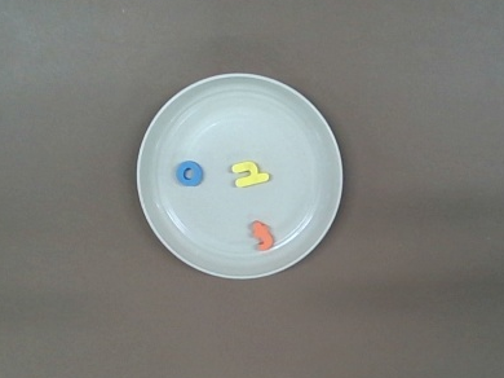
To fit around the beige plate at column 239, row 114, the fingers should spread 200 millimetres.
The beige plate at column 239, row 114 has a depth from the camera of 483 millimetres.
